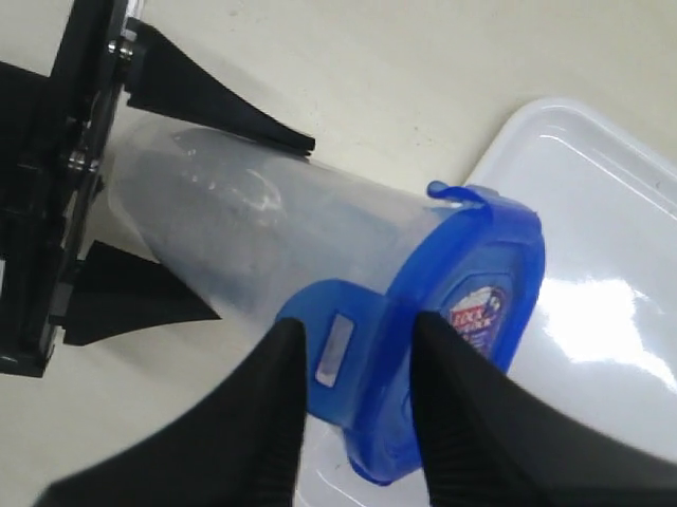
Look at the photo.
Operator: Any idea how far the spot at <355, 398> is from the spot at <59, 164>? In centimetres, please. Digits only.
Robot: 12.4
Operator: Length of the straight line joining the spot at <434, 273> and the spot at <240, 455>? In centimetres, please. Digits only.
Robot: 7.0
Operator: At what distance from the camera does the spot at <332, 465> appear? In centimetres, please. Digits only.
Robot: 28.2
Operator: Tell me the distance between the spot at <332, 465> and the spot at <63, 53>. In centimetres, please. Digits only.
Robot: 23.1
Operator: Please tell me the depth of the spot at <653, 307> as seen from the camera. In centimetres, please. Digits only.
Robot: 28.7
